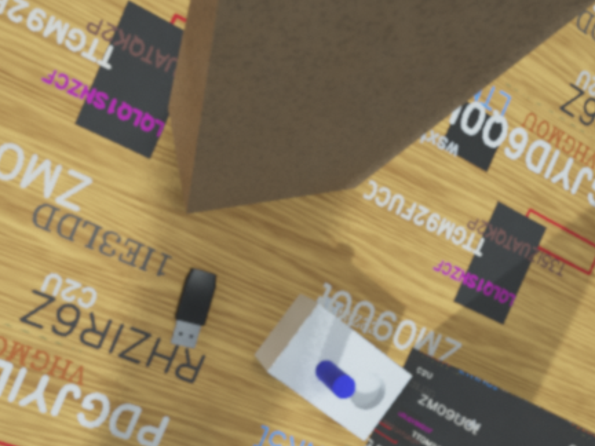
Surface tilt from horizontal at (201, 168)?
76 degrees
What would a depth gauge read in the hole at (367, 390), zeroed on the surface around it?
6 mm
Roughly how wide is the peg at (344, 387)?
11 mm
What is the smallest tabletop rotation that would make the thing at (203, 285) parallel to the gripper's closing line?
72 degrees
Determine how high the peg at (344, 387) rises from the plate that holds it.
24 mm
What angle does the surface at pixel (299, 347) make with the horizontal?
0 degrees
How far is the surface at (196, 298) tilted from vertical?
90 degrees
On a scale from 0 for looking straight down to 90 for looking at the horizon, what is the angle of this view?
17 degrees
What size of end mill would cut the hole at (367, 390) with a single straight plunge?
19 mm
